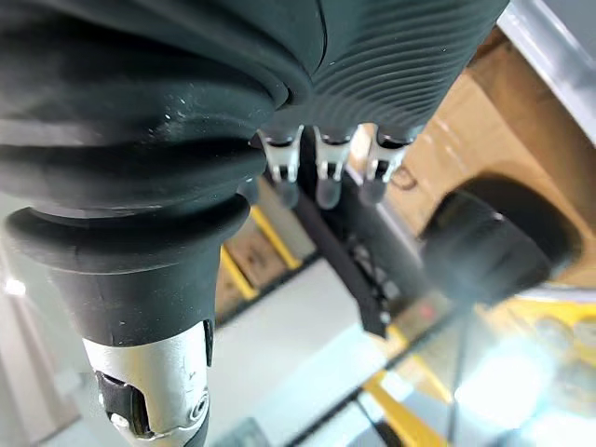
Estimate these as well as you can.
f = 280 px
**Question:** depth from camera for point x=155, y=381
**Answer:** 8.6 cm

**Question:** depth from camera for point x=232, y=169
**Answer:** 6.5 cm

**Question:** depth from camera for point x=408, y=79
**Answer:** 8.5 cm

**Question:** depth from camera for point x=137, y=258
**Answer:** 6.2 cm

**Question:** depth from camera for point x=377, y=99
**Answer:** 9.1 cm

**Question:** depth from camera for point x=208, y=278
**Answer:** 8.3 cm

